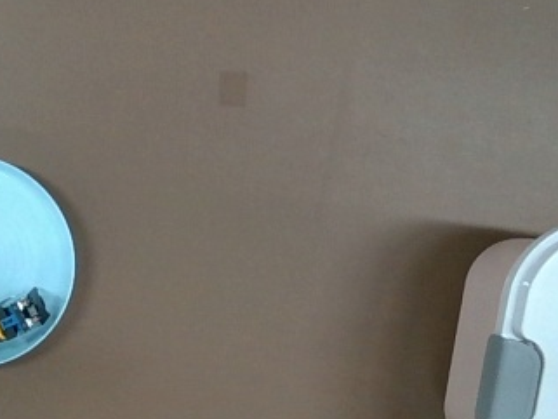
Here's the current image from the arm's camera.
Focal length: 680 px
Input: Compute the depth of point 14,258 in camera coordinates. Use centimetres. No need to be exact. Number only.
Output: 57
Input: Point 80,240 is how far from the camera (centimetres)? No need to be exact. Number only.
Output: 58
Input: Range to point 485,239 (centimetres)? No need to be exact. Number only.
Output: 62
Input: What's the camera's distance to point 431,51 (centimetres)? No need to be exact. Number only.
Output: 61
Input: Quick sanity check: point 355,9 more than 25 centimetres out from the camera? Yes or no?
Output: yes
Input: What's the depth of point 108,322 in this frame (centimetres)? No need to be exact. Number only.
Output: 58
